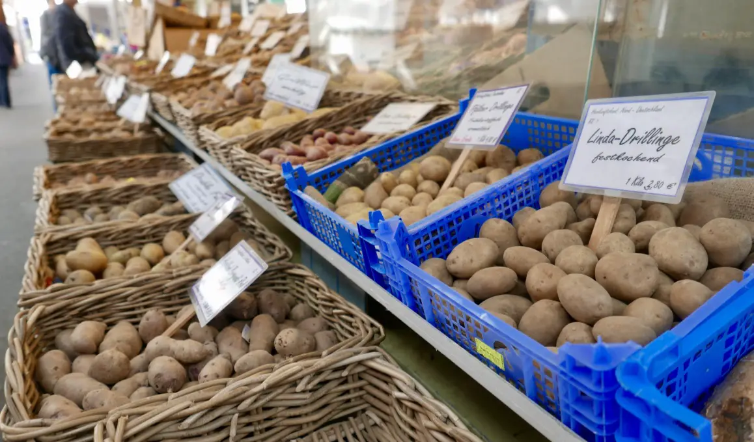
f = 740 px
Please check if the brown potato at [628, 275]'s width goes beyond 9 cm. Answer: no
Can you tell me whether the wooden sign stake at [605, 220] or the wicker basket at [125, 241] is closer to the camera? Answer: wooden sign stake
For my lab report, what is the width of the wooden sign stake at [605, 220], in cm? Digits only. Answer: 1.9
